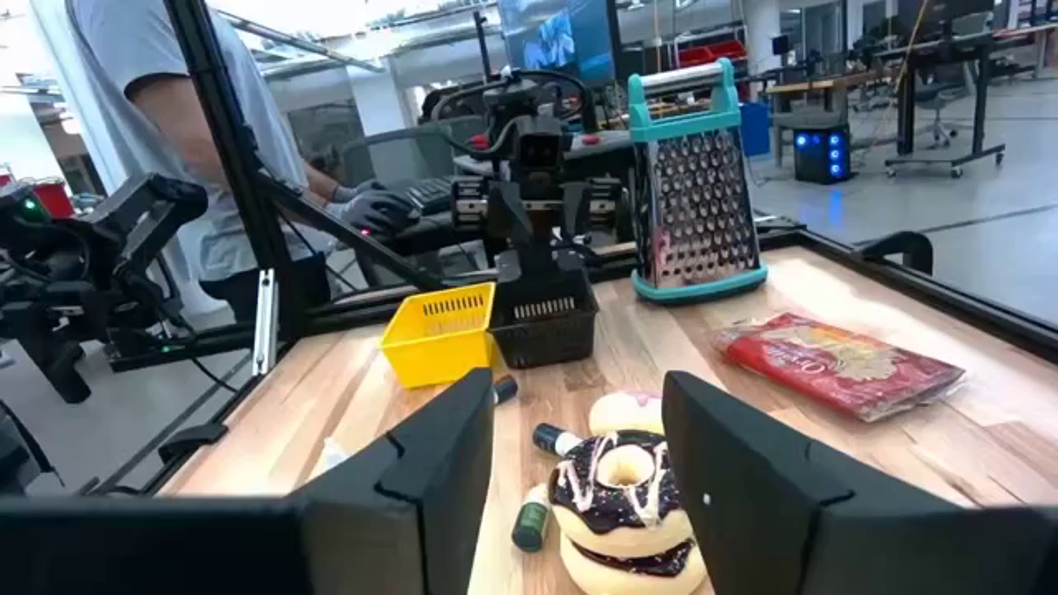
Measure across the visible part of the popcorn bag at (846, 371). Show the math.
Real size ≈ 18.8 cm
Edge pixels: (722, 329), (931, 400)
Size in pixels = √((931 - 722)² + (400 - 329)²) = 221 px
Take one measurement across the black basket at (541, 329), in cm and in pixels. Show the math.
Real size ≈ 10.1 cm
Edge pixels: (492, 331), (594, 314)
Size in pixels = √((594 - 492)² + (331 - 314)²) = 103 px
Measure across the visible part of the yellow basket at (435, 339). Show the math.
Real size ≈ 10.4 cm
Edge pixels: (381, 347), (486, 329)
Size in pixels = √((486 - 381)² + (347 - 329)²) = 107 px
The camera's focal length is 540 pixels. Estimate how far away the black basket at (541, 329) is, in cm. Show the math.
Distance = focal length · real size / size in pixels = 540 · 10.1 / 103 = 53.0 cm
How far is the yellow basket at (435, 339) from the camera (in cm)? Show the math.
Distance = focal length · real size / size in pixels = 540 · 10.4 / 107 = 52.5 cm
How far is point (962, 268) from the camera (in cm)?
265.5
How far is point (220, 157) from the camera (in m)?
0.687
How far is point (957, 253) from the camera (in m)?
2.833
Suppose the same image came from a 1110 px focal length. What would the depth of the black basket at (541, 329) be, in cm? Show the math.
Distance = focal length · real size / size in pixels = 1110 · 10.1 / 103 = 108.8 cm
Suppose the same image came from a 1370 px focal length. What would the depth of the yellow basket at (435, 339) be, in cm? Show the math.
Distance = focal length · real size / size in pixels = 1370 · 10.4 / 107 = 133.2 cm
